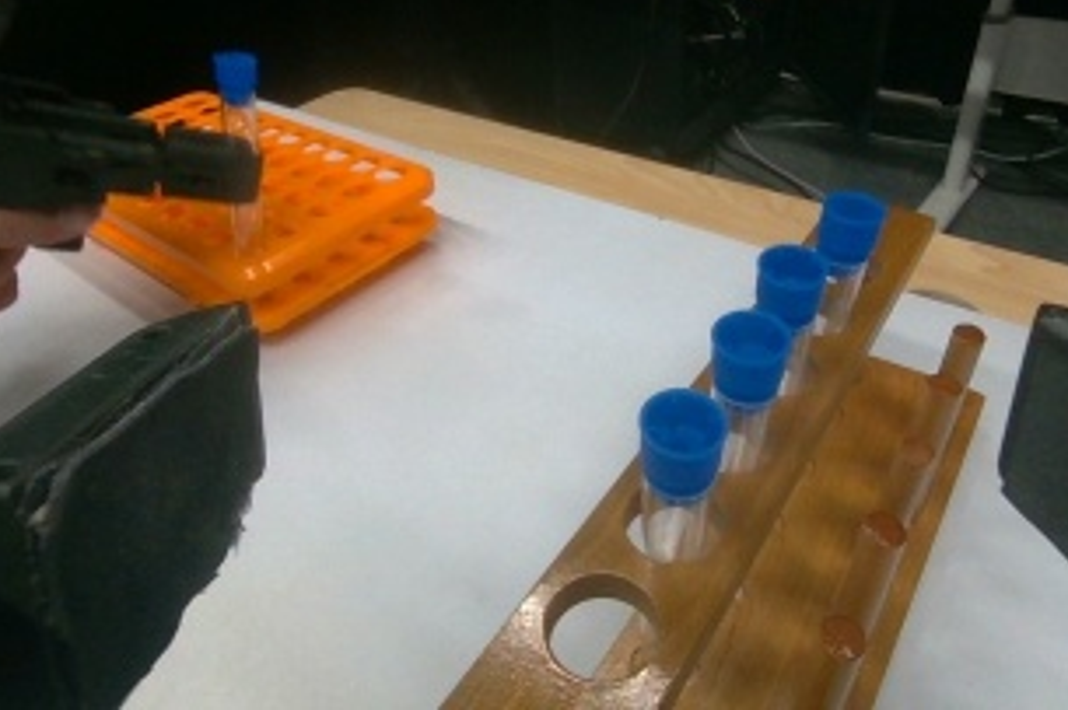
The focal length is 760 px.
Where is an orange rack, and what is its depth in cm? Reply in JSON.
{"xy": [344, 211], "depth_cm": 38.0}
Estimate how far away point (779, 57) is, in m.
2.065
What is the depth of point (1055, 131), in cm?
180.4
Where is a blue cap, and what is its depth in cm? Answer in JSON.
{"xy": [684, 424], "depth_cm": 14.7}
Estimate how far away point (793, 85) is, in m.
2.146
